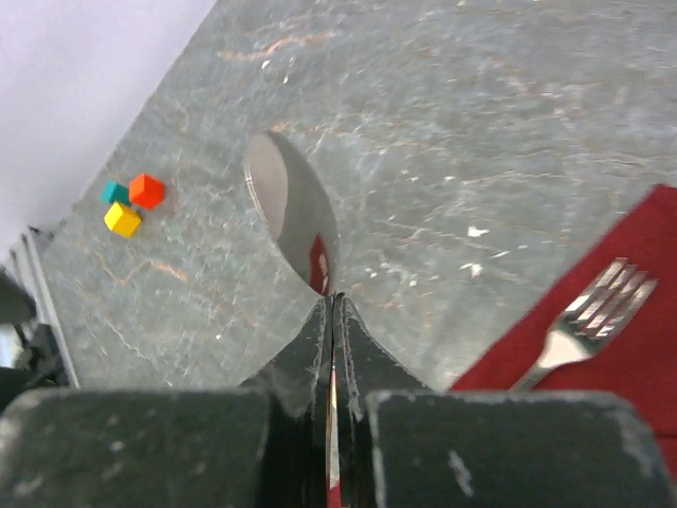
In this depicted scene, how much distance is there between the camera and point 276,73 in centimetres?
46.8

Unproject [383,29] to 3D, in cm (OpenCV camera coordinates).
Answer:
(3.9, -19.7, 39.9)

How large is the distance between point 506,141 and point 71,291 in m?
0.529

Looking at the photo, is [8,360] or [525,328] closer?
[525,328]

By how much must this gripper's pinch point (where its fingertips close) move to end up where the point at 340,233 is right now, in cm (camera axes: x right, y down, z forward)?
(0.3, -3.3, 20.1)

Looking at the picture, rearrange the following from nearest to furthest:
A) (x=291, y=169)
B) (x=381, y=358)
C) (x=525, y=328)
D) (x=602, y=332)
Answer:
(x=381, y=358)
(x=291, y=169)
(x=602, y=332)
(x=525, y=328)

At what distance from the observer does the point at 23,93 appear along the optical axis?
1.958ft

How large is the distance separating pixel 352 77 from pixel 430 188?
0.480ft

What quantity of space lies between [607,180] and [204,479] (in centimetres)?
28.0

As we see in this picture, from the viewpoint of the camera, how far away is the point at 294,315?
0.349 m

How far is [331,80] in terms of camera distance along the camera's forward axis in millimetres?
416

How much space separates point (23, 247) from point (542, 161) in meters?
0.734

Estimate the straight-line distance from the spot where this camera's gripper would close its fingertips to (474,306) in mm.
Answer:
149

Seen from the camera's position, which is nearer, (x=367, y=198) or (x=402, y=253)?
(x=402, y=253)

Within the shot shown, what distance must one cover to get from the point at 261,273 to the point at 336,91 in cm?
17.4

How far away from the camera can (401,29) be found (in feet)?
1.269

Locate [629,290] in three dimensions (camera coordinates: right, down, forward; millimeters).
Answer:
(137, 17, 213)

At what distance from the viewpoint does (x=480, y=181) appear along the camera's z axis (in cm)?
29.7

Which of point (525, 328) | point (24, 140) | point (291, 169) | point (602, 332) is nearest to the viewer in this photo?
point (291, 169)

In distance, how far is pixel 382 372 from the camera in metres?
0.086

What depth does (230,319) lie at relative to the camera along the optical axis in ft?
1.273

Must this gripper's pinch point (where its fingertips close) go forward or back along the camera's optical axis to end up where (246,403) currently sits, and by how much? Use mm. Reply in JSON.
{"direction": "back", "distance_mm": 115}

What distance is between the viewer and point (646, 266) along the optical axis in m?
0.210

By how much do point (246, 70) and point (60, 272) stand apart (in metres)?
0.362

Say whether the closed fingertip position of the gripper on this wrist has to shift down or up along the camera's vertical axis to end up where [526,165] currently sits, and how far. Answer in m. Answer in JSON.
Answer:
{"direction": "up", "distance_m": 0.072}

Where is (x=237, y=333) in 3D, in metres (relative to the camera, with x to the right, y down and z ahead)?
(-0.083, 0.066, 0.377)

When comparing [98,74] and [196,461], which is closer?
[196,461]
